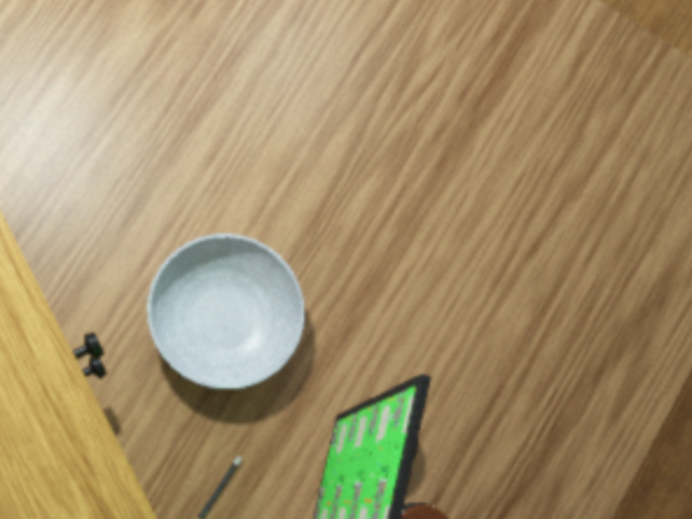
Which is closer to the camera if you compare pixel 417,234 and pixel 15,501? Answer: pixel 15,501
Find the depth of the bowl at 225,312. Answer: 1.23 m
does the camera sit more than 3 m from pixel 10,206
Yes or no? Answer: no
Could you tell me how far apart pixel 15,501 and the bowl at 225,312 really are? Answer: 0.42 m
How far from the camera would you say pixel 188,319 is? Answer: 1.22 m
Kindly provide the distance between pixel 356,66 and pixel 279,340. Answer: 0.36 m
